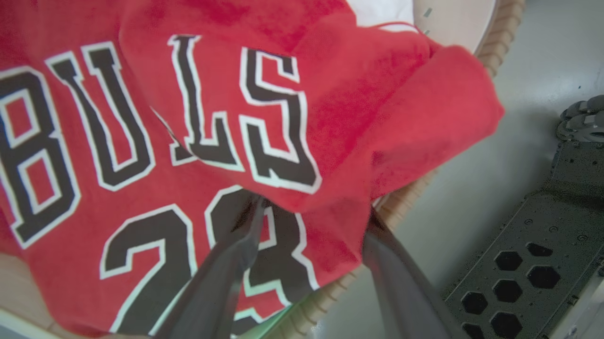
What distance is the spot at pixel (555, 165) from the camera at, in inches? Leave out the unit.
11.5
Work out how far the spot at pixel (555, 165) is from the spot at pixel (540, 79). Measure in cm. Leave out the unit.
12.4
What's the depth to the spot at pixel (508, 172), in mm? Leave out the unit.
323
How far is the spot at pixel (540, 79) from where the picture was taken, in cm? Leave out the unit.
30.9
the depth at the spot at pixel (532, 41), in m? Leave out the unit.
0.294
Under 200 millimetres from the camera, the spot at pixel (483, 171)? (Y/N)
N
